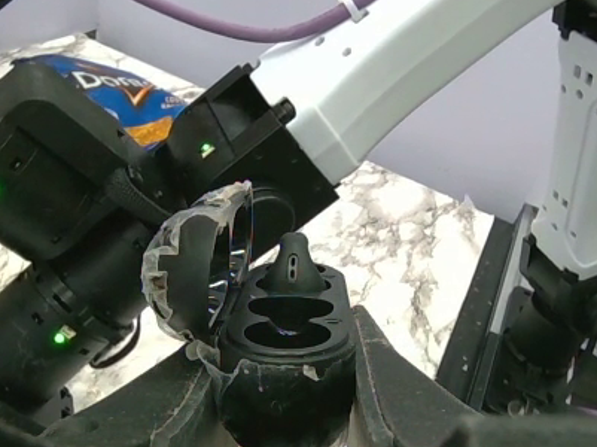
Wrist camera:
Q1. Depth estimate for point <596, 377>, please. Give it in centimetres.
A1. 56.6 centimetres

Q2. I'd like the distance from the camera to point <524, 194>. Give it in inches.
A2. 31.5 inches

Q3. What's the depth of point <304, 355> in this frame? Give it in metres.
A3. 0.095 metres

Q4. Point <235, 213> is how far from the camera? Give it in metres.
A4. 0.118 metres

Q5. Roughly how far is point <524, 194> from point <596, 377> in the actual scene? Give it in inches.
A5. 12.0 inches

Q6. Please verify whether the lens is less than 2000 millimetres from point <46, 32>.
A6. yes

